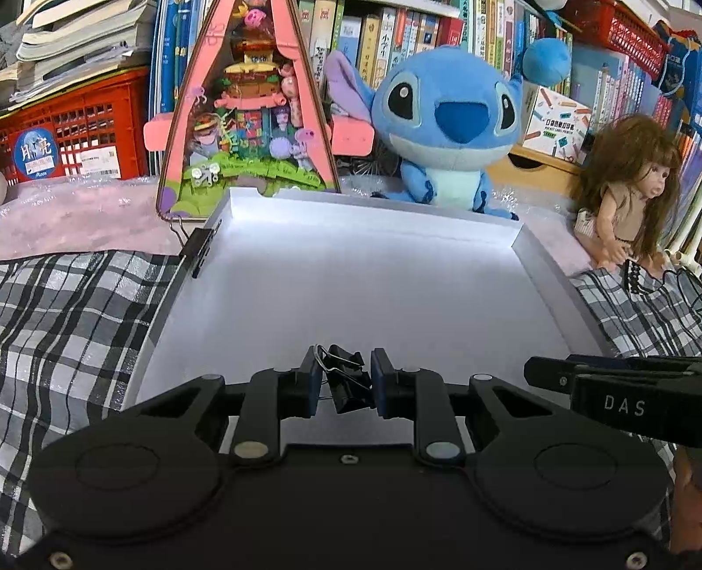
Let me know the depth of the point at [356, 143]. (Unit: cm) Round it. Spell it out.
Thirty centimetres

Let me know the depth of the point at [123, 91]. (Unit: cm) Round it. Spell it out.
Twenty-five centimetres

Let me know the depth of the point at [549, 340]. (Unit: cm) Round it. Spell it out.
Twenty-three centimetres

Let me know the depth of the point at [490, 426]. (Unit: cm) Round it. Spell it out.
Seven centimetres

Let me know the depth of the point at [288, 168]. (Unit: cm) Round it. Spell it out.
Twenty-eight centimetres

